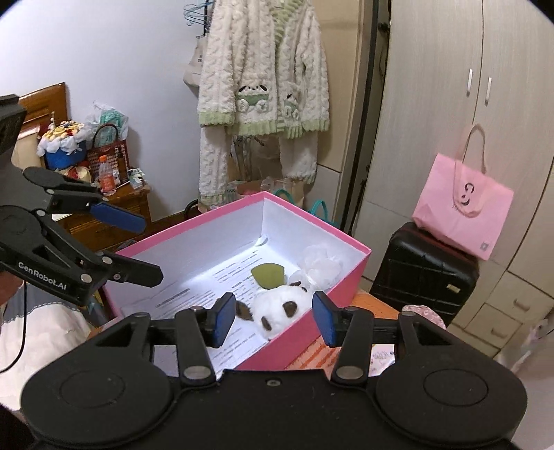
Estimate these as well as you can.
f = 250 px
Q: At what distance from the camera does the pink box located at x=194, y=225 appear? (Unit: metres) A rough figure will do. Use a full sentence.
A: The pink box located at x=194, y=225 sits 0.35m from the camera.
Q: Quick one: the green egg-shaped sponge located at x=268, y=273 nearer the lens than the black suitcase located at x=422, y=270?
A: yes
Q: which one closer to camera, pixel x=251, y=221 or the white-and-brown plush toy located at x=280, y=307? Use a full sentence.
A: In this photo, of pixel x=251, y=221 and the white-and-brown plush toy located at x=280, y=307, the one closer to the camera is the white-and-brown plush toy located at x=280, y=307.
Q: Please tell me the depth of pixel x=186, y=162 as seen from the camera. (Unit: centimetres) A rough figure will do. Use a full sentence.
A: Seen from the camera, pixel x=186, y=162 lies at a depth of 148cm.
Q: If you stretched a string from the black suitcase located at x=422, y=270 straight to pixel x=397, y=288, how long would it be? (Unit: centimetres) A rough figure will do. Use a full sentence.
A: A string stretched from the black suitcase located at x=422, y=270 to pixel x=397, y=288 would measure 12cm.
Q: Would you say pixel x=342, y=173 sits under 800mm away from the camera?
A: no
